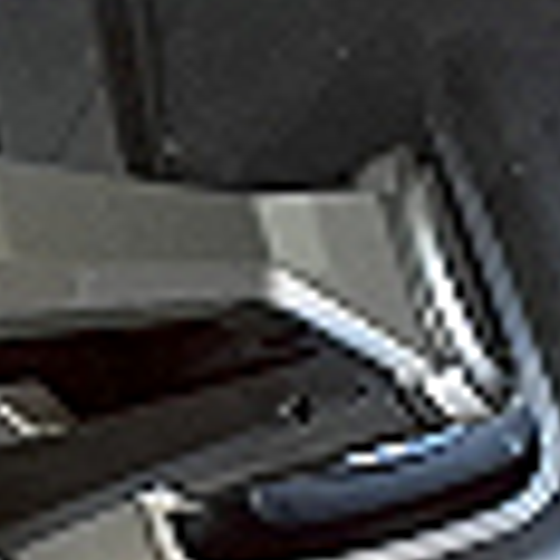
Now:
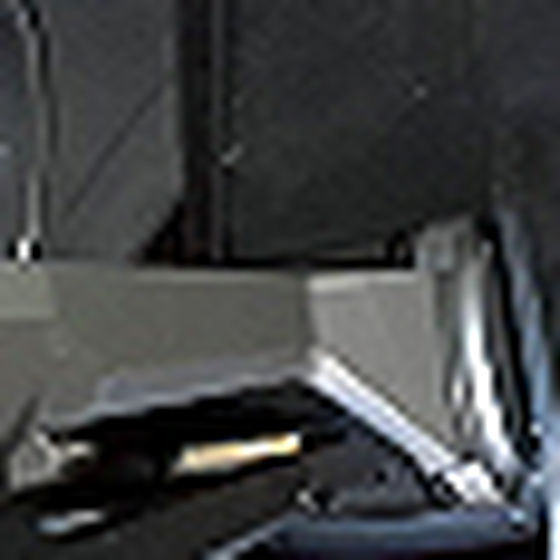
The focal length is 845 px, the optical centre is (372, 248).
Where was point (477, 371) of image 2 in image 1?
[439, 286]
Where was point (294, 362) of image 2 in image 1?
[250, 278]
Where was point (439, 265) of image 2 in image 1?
[383, 189]
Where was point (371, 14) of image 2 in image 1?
out of view
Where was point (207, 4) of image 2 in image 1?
[124, 8]
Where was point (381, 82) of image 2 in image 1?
[305, 49]
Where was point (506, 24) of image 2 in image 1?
out of view
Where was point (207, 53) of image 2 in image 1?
[132, 53]
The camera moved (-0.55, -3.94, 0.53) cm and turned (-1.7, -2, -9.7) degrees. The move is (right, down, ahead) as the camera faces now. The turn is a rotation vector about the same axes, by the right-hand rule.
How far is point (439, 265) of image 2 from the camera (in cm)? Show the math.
Match in image 1: (383, 189)
Lens distortion: small
Corrected for the turn = (383, 189) rotated by (1.7, 2, 9.7) degrees = (424, 169)
Shift in y = 169 - 265 = -96 px
Pixels from centre = 169 - 248 = -79 px
Depth = (focal length · move down - pixels from centre · move ahead) / shift = (845 · (-3.94) - (-79) · 0.53) / (-96) = (-3329.3 - (-41.87)) / (-96) = -3287.43 / (-96) = 34.2 cm
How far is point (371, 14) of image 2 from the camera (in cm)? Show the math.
Match in image 1: out of view, so can't triangulate
Depth ≈ 50.2 cm
